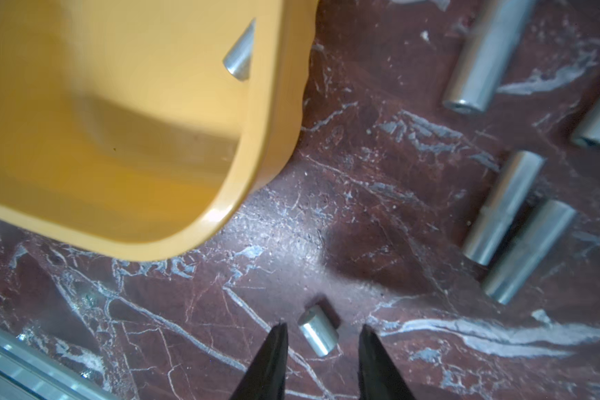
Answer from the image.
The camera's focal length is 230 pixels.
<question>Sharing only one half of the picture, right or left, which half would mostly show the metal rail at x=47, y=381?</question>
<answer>left</answer>
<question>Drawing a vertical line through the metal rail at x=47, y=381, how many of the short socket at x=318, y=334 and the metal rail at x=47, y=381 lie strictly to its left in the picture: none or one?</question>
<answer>none</answer>
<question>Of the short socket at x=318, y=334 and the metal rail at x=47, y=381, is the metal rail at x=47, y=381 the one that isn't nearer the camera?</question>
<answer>yes</answer>
